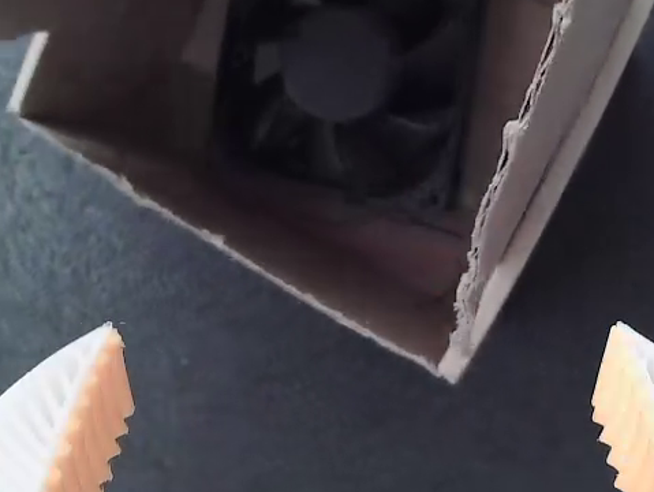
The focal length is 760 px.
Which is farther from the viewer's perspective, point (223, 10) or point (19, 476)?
point (223, 10)

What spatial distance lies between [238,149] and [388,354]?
10.1cm

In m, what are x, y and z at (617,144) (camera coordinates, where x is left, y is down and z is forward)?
(-0.109, -0.038, 0.263)

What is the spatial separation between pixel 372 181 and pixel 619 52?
121 mm

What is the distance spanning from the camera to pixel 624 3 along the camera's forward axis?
0.174 meters

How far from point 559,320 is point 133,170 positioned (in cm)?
16.5

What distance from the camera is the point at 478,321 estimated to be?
0.201 m

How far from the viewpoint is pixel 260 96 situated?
28.9 centimetres

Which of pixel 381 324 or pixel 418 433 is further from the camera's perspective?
pixel 418 433

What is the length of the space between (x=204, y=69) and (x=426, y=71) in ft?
0.319

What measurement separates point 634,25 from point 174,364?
23.7cm

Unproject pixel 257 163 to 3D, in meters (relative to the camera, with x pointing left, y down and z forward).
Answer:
(0.028, -0.033, 0.298)

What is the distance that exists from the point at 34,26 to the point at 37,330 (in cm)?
17.9

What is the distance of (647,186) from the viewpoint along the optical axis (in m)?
0.261

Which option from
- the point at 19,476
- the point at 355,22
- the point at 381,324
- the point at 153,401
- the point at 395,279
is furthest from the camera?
the point at 153,401

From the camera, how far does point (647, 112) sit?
25.8 cm

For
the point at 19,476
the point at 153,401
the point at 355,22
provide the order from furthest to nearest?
1. the point at 153,401
2. the point at 355,22
3. the point at 19,476

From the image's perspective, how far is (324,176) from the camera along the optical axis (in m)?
0.290

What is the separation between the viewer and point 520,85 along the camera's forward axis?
27.0 cm

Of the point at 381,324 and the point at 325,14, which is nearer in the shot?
the point at 381,324

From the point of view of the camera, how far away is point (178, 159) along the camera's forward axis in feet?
0.991

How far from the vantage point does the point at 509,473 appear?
284 millimetres

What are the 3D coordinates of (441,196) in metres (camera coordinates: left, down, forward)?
(-0.043, -0.019, 0.281)
